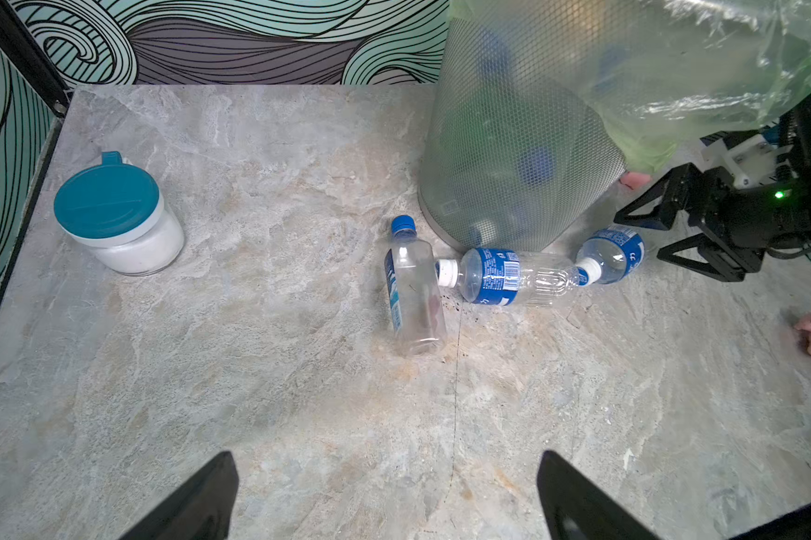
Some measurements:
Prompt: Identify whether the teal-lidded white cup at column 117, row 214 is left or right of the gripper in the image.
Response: left

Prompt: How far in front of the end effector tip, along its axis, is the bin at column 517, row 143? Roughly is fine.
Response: 25 centimetres

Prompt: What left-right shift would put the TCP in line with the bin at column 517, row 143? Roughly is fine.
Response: 12 centimetres to the right

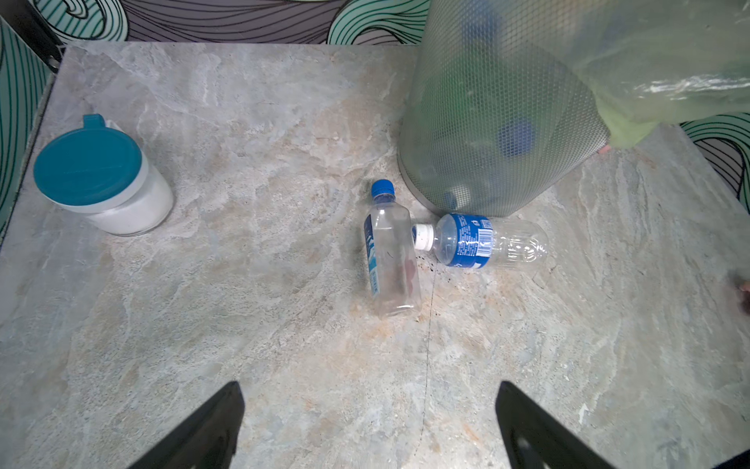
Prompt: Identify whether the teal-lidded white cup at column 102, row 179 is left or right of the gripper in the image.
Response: left

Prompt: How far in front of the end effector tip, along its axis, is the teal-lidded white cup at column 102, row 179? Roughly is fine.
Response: 19 centimetres

